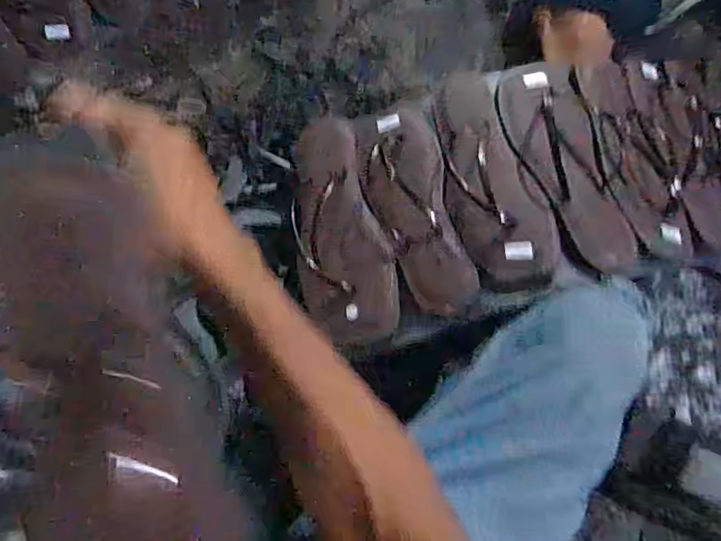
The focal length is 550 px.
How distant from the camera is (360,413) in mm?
339

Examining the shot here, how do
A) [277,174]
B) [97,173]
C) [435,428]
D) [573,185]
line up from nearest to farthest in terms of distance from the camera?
[97,173] < [435,428] < [573,185] < [277,174]

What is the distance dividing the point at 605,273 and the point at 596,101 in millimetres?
201

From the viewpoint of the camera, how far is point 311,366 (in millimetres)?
346

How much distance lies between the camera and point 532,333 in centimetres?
49.5

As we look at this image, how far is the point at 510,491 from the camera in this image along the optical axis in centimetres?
45.2

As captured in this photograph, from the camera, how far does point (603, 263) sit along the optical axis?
1.677 ft

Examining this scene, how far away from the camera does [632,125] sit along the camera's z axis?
1.863 ft

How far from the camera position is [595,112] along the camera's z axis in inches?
22.43

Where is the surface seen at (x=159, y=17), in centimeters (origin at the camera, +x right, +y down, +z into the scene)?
(-24.0, -30.3, 63.7)

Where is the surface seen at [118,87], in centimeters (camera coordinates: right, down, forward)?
(-29.1, -22.0, 64.0)

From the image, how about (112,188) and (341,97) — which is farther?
(341,97)

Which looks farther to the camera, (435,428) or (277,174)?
(277,174)

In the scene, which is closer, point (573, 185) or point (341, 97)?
point (573, 185)

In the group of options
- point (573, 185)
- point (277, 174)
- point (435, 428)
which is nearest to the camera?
point (435, 428)

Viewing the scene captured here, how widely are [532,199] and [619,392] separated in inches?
7.27

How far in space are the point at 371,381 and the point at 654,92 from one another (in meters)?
0.438

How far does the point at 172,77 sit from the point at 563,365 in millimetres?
541

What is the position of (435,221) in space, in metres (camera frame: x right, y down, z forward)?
(0.072, -0.048, 0.533)

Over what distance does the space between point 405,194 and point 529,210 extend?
12.1cm

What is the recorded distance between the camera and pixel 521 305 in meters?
0.502

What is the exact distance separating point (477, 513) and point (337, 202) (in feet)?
1.034

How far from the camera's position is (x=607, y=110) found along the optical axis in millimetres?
580
